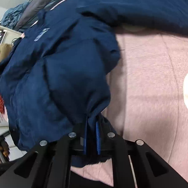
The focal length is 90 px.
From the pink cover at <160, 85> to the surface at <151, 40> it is 91 mm.
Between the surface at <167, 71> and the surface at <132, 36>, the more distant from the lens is the surface at <132, 36>.
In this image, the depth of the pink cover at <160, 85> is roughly 136 mm.
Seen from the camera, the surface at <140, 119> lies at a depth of 151 mm.
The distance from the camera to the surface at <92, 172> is 189 mm.
